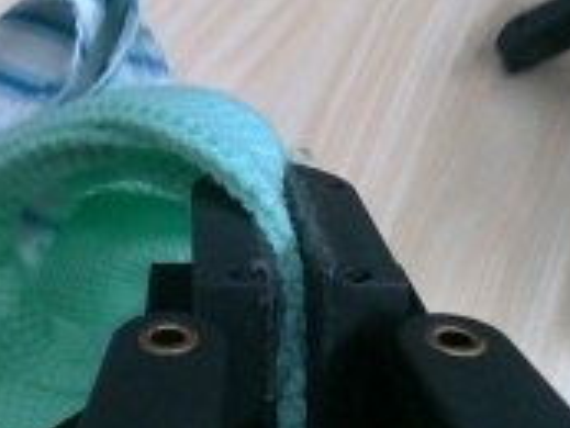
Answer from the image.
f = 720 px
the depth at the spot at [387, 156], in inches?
9.3 in.

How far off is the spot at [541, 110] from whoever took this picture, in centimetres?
26.6 cm.

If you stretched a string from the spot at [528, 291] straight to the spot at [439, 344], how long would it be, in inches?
6.3 in.

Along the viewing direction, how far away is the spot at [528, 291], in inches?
8.9 in.

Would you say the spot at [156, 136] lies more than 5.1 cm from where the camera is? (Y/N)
Y.

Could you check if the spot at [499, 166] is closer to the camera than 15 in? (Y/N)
Y.

